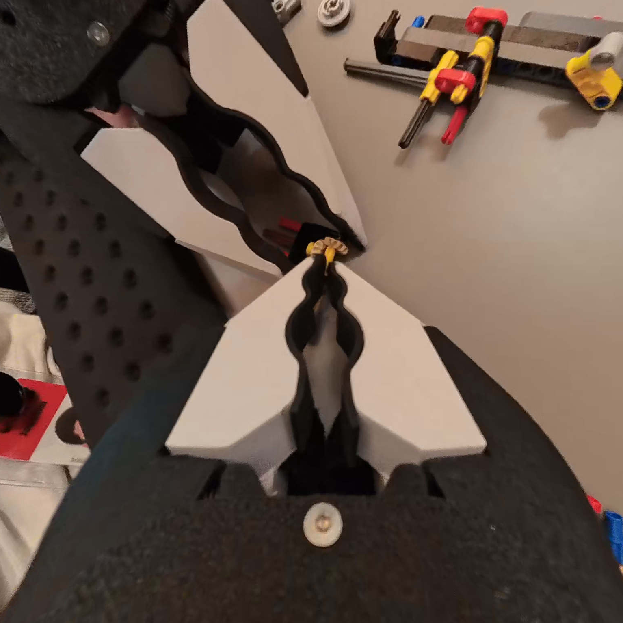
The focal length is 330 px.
A straight line from the spot at [23, 315] to the tan gear at [327, 245] would be 27 centimeters long.
Looking through the camera, the booklet at [15, 428] is about 22 centimeters away.
The scene depth at the tan gear at [327, 245] is 15 centimeters.
The photo places the table at [524, 177] at a depth of 13 centimeters.
For the spot at [33, 96] versus the spot at [23, 315], closer to the camera is the spot at [33, 96].
The spot at [51, 249] is at a depth of 20 centimeters.
